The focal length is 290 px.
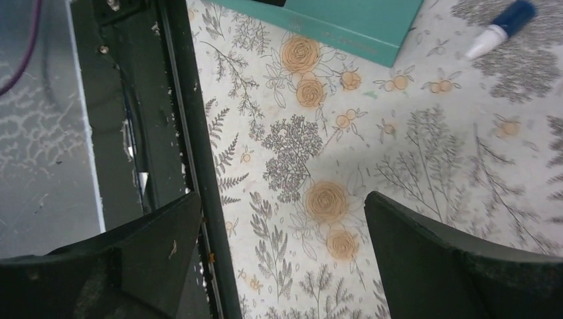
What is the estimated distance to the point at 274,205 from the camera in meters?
0.286

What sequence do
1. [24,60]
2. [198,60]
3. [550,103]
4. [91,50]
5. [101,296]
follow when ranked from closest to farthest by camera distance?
1. [101,296]
2. [550,103]
3. [198,60]
4. [91,50]
5. [24,60]

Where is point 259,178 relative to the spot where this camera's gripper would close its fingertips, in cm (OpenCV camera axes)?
(-2.4, -0.3, 14.1)

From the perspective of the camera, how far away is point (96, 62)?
349 mm

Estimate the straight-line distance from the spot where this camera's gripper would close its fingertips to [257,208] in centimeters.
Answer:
14.6

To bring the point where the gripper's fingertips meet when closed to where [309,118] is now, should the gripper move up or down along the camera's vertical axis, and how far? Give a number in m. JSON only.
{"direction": "up", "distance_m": 0.061}

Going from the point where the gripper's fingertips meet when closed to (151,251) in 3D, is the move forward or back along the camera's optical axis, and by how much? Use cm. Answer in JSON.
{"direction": "back", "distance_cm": 5.5}

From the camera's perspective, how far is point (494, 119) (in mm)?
235

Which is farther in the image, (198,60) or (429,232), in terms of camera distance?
(198,60)

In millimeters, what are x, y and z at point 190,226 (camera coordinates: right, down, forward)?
(-43, 30, 133)

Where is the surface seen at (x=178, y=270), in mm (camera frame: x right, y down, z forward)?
(-44, 44, 118)

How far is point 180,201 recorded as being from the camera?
127 mm

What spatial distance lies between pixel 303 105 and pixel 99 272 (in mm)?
236

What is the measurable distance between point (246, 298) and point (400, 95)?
0.809ft

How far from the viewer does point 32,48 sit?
1.252 feet

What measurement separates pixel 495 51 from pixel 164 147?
33.1 centimetres

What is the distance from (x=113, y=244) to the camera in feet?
0.262

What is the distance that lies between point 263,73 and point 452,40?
6.81 inches

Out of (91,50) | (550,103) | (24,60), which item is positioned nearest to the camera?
(550,103)

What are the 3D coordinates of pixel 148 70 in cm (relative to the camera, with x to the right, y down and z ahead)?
(-15.7, -10.6, 33.0)

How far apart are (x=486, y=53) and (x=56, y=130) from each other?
19.03 inches

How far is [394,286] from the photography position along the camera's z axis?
11.2 centimetres

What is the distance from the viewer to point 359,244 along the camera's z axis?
262 mm

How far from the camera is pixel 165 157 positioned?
321mm

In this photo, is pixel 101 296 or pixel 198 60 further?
pixel 198 60

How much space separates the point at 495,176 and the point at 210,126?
10.56 inches

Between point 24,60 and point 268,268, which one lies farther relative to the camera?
point 24,60
